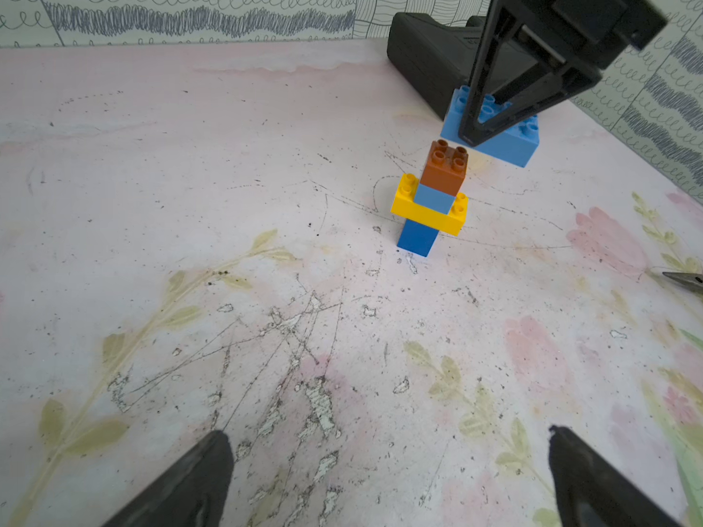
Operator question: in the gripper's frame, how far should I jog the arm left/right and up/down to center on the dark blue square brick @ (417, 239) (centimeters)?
2.6 centimeters right and 3.2 centimeters down

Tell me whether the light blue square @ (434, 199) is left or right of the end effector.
Right

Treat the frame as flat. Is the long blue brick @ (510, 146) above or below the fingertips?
Above

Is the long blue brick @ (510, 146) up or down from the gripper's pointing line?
Up

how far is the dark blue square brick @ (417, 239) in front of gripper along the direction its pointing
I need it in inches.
About 8.8 inches

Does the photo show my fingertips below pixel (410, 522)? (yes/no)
No

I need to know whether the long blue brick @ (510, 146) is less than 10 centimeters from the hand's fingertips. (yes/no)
No

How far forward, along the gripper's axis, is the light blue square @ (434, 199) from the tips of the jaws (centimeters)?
About 20.0 centimeters

